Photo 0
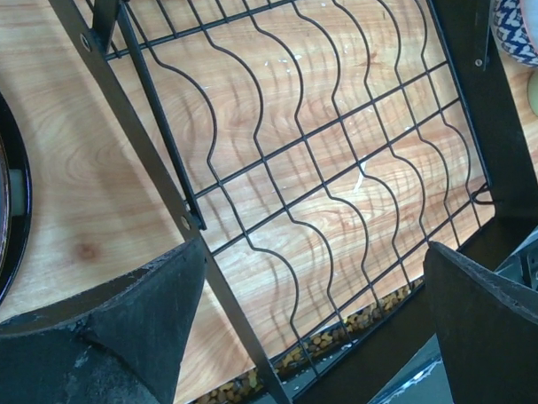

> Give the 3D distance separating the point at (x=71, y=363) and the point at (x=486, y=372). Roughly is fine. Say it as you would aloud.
Nine centimetres.
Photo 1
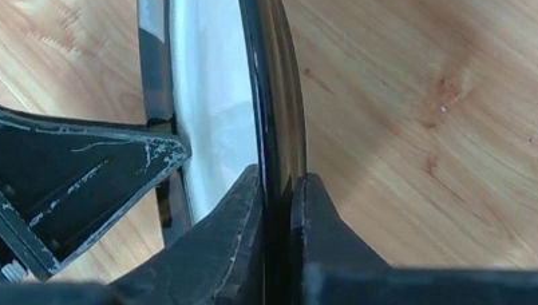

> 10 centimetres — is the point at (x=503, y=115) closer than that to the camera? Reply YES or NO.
NO.
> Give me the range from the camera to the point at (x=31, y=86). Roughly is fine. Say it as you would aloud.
Thirty-eight centimetres.
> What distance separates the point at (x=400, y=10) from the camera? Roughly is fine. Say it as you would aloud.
Twenty-six centimetres.
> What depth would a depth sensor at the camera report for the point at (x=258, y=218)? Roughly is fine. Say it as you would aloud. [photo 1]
Eleven centimetres.
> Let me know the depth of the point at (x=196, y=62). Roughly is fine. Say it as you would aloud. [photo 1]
Twenty-five centimetres.
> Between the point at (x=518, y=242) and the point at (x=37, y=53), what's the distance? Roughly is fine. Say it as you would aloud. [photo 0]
Forty centimetres.
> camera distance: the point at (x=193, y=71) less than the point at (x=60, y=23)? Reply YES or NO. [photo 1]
YES.
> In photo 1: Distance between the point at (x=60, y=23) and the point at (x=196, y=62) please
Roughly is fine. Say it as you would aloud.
Fifteen centimetres.
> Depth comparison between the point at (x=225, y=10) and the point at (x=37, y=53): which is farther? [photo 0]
The point at (x=225, y=10).
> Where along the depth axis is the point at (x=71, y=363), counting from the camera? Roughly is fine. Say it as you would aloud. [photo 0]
Seven centimetres.
